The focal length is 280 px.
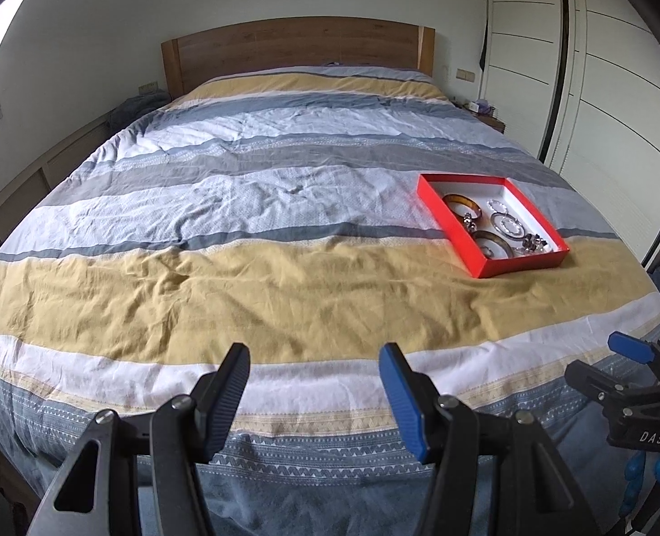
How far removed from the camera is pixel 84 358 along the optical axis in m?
0.206

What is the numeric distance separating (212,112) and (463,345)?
1.203 meters

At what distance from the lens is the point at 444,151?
61.7cm

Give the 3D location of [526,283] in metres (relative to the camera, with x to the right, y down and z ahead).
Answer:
(0.265, 0.018, 0.304)

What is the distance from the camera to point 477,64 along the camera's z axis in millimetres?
1505

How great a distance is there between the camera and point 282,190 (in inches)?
17.32

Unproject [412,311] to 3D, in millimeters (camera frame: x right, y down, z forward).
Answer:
(84, 44, 272)

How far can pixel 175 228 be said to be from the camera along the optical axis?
369 millimetres

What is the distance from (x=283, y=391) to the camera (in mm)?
209

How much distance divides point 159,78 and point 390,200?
2049 mm

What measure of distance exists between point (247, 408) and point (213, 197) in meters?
0.351

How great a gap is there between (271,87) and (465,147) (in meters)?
1.045

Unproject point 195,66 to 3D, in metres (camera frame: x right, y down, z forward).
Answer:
(-0.886, -1.380, 1.341)

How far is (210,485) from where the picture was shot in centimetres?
13.8

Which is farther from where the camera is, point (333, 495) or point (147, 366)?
point (147, 366)

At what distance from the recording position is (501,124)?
1510 mm

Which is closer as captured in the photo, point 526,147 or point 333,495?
point 333,495

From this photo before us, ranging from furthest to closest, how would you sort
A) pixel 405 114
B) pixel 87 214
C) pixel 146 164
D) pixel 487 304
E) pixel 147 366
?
1. pixel 405 114
2. pixel 146 164
3. pixel 87 214
4. pixel 487 304
5. pixel 147 366

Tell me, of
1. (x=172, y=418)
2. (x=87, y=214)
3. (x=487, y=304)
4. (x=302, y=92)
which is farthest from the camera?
(x=302, y=92)

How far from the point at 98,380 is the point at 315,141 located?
0.638 m

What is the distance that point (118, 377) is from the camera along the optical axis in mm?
202

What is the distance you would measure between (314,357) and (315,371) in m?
0.015

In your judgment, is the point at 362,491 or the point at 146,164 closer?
the point at 362,491
